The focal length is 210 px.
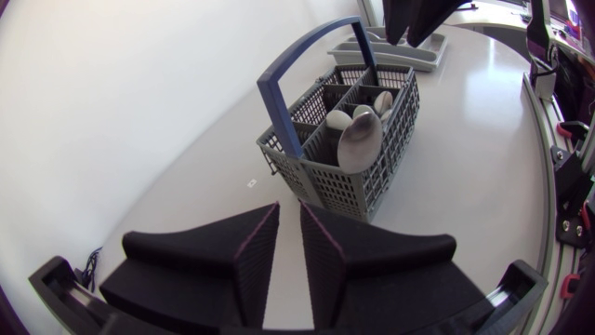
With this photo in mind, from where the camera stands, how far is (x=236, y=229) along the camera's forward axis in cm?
6.1

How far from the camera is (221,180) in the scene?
45.1 centimetres

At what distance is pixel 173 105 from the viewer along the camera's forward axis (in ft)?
1.977

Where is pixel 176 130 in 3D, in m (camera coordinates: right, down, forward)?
(-0.374, -0.070, 0.628)

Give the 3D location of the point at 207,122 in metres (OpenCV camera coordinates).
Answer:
(-0.286, -0.104, 0.703)

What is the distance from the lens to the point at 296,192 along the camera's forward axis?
294 mm

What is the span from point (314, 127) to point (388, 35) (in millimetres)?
144

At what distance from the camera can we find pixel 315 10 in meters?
0.921

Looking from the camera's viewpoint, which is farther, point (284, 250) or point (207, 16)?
point (207, 16)

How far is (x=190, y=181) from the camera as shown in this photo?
19.82 inches

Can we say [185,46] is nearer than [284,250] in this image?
No

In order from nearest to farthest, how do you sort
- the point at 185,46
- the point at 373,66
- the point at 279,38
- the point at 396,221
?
the point at 396,221, the point at 373,66, the point at 185,46, the point at 279,38

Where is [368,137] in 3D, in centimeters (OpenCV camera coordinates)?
(5.3, -1.0, 13.3)

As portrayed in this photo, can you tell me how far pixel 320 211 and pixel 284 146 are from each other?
135mm

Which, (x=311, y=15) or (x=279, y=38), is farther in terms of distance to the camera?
(x=311, y=15)

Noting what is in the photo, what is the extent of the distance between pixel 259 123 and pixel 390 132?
1.345 ft

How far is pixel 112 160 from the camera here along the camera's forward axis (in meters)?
0.487

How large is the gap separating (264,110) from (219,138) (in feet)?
0.517

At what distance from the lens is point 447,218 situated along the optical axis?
204 millimetres

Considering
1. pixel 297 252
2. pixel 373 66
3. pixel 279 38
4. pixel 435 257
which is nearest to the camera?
pixel 435 257

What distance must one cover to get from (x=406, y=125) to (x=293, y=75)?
1.823 ft

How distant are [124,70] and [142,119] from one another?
6.78 inches

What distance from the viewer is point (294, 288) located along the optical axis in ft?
0.744
